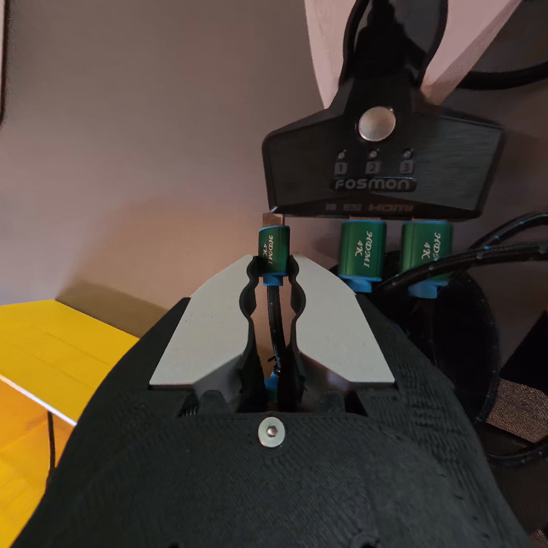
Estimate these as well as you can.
Prompt: Estimate the distance between the camera and point column 473, row 253.
(a) 3.2 inches (b) 1.6 inches (c) 0.8 inches
Response: (a)

Prompt: Which is closer: point column 521, row 92, point column 219, row 105?
(a) point column 219, row 105 (b) point column 521, row 92
Response: (b)

Prompt: Let me check the distance from point column 473, row 253 to point column 34, row 356.
(a) 20.8 inches (b) 38.1 inches (c) 11.3 inches
Response: (c)

Prompt: Estimate how far from the lens point column 34, row 356 is.
(a) 11.1 inches (b) 17.1 inches (c) 7.2 inches
Response: (c)

Prompt: How far does the camera sit from point column 357, row 23?
(a) 2.3 inches (b) 3.9 inches (c) 1.4 inches
Response: (b)

